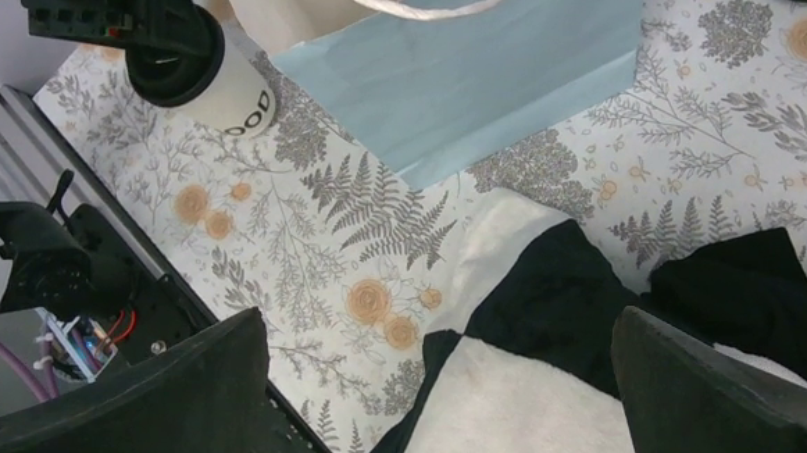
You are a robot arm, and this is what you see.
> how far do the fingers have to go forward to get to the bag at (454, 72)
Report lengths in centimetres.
23.1 cm.
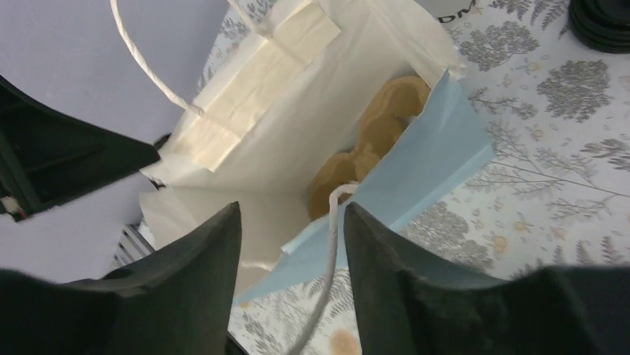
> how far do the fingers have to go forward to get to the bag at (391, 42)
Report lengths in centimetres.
20.2 cm.
